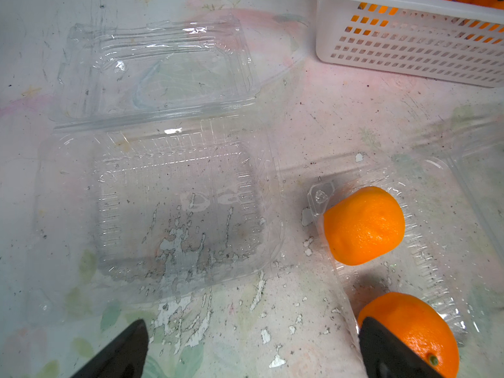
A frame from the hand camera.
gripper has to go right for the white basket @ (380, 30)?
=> Yes.
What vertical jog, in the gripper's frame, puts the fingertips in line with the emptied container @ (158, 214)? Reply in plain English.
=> The gripper's vertical error to the emptied container @ (158, 214), expressed in its own frame, is 3.6 cm down.
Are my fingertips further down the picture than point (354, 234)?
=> Yes.
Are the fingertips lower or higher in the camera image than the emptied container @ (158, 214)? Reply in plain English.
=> The fingertips are lower in the camera image.
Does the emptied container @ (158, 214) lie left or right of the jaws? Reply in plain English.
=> The lateral correction needed for the emptied container @ (158, 214) is to the left.
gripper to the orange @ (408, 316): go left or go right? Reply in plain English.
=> Measured against the claw, the orange @ (408, 316) lies right.
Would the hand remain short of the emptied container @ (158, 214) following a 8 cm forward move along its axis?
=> Yes.
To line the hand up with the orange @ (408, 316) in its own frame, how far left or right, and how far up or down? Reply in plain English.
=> Aligning the claw with the orange @ (408, 316) in the gripper's frame takes 13.0 cm right and 7.8 cm down.
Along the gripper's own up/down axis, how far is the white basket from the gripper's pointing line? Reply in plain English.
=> Viewed through the wrist-mounted camera, the white basket is displaced vertically from the gripper's boresight by 13.4 cm up.
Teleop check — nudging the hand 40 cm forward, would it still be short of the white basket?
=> No.
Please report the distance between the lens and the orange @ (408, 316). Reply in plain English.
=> The distance between the lens and the orange @ (408, 316) is 18.2 cm.
